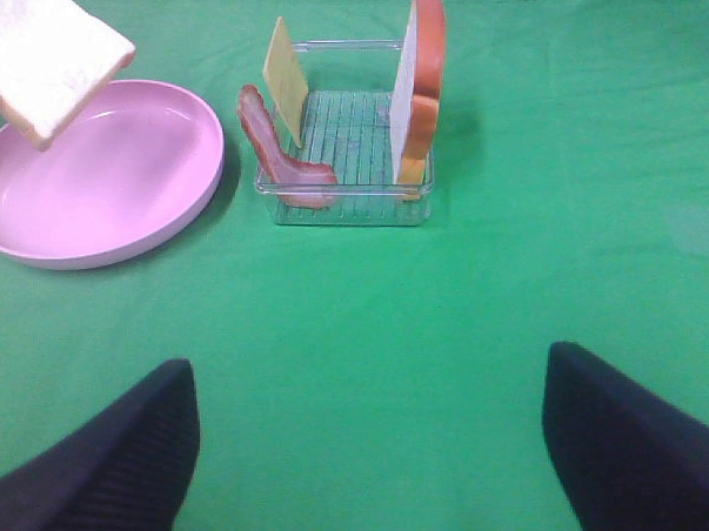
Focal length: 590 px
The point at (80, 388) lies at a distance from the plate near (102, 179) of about 7.5 inches.
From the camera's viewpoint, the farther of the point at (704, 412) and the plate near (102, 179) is the plate near (102, 179).
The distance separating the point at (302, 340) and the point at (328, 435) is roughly 2.7 inches.
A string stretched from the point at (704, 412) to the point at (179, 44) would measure 23.0 inches.
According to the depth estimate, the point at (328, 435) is 14.2 inches from the camera.
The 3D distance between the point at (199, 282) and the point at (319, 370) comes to 4.6 inches.
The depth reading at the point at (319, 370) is 15.2 inches.
